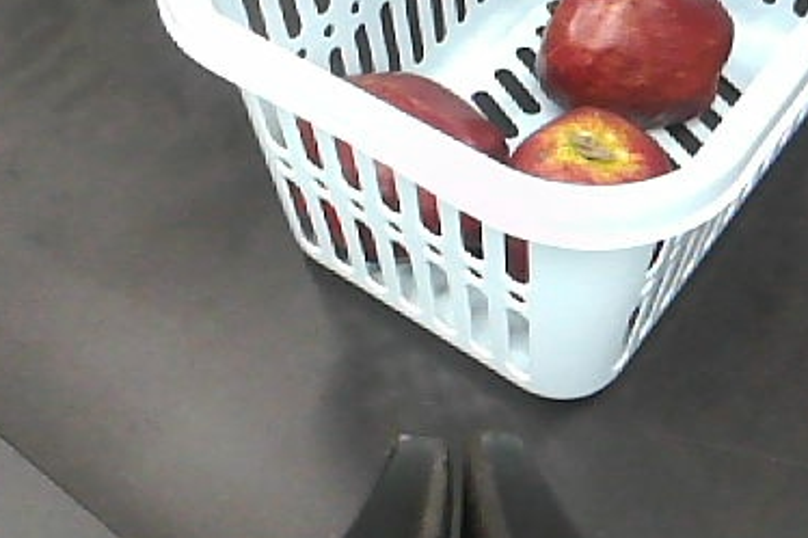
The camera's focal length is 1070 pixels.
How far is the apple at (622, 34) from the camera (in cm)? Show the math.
Actual span ≈ 7.0 cm
Edges: (554, 11), (720, 67)
Span in pixels = √((720 - 554)² + (67 - 11)²) = 175 px
Depth = focal length × actual span / span in pixels = 1070 × 7.0 / 175 = 42.8 cm
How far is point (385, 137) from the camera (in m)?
0.296
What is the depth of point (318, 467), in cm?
39.1
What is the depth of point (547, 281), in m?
0.322
